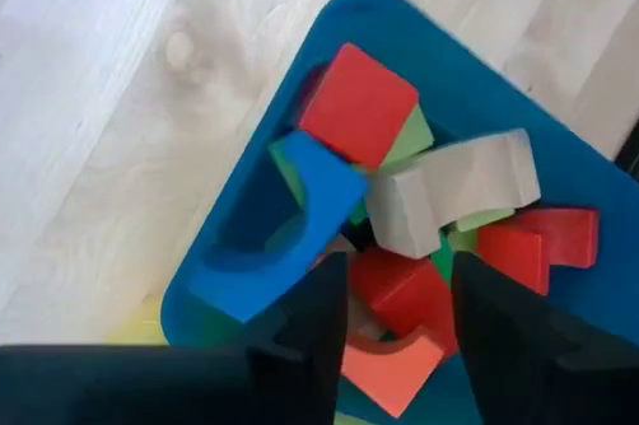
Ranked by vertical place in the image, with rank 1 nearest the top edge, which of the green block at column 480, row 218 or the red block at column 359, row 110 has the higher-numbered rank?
The green block
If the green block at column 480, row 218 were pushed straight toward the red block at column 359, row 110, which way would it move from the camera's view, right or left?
Left
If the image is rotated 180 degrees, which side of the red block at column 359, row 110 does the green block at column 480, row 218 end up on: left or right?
Left
